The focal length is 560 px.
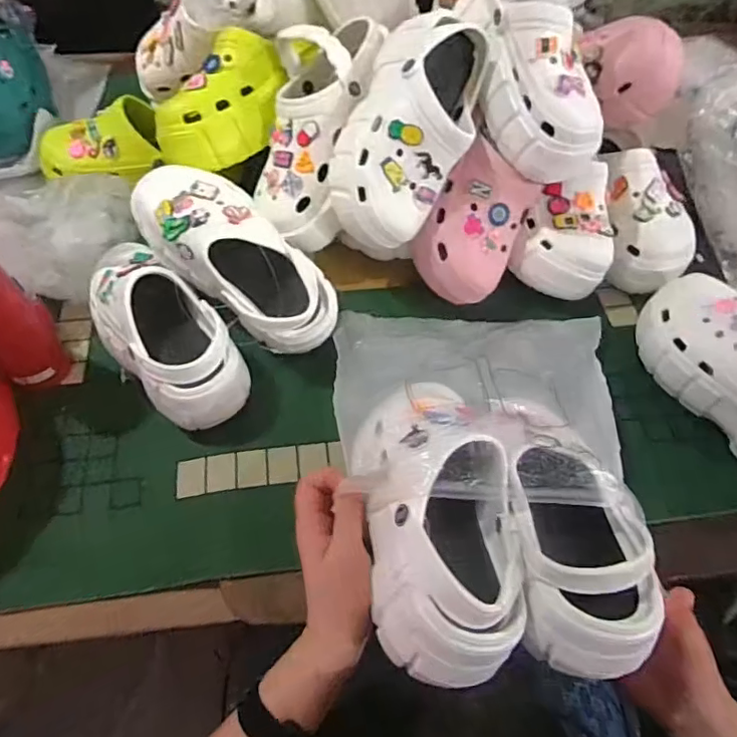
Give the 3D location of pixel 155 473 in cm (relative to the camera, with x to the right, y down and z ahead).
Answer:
(-21.9, 10.7, 57.0)

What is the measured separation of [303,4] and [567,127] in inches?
13.89

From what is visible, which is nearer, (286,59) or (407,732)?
(407,732)

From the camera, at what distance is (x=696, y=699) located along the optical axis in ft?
1.331

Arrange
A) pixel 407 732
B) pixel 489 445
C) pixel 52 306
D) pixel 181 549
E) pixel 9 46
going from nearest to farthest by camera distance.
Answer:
pixel 489 445 < pixel 407 732 < pixel 181 549 < pixel 52 306 < pixel 9 46

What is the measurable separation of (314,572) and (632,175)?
1.941 ft

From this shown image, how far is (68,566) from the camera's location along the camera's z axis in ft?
1.703

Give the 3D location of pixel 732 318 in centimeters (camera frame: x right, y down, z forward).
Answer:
(37.6, -5.1, 57.5)

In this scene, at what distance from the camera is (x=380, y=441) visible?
1.508 feet

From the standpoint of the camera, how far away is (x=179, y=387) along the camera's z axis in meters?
0.531

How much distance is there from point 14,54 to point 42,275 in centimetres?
40.9

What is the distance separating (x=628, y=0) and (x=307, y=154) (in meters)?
1.767

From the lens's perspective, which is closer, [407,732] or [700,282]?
[407,732]

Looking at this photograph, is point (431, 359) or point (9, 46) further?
point (9, 46)

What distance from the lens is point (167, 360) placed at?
22.36 inches

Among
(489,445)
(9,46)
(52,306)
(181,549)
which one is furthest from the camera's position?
(9,46)

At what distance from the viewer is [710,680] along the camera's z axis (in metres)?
0.407

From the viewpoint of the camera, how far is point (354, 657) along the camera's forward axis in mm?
397

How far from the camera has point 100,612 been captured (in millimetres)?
509

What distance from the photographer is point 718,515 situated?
22.90 inches

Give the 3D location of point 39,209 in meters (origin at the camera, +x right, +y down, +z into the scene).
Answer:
(-0.348, -0.168, 0.589)

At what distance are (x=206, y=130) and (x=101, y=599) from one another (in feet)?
1.620

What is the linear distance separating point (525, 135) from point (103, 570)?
595mm
